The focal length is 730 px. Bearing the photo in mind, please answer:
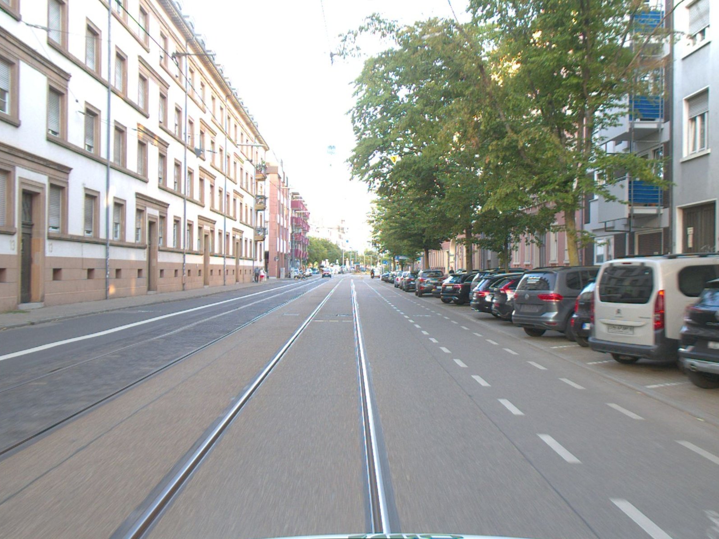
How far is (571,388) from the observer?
9.74m

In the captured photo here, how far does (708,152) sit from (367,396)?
1763cm

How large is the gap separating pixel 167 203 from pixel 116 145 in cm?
854

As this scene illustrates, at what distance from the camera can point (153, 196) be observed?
38.0 metres

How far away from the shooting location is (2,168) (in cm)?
2168

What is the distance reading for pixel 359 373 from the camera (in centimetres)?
1027

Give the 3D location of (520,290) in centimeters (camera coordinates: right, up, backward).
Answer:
(386, -49, -1743)

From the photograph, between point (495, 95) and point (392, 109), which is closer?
point (495, 95)

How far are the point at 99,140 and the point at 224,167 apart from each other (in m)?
29.3

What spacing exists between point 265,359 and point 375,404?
416cm

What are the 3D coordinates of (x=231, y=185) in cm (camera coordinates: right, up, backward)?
(-1106, 689, -6255)

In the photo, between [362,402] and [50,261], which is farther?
[50,261]

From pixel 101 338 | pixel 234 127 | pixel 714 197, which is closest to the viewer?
pixel 101 338

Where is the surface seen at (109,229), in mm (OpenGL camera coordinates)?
(-10618, 1608, -30970)

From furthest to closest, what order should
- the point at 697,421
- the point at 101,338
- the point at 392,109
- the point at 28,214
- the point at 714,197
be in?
the point at 392,109 → the point at 28,214 → the point at 714,197 → the point at 101,338 → the point at 697,421

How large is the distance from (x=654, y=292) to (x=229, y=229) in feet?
176

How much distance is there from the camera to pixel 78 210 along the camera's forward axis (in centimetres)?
2763

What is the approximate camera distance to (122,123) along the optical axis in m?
32.7

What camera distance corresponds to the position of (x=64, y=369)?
1051cm

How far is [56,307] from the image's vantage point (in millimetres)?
24538

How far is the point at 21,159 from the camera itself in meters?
22.8

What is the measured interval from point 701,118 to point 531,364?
14.7 meters

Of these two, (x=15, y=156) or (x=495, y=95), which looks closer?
(x=495, y=95)
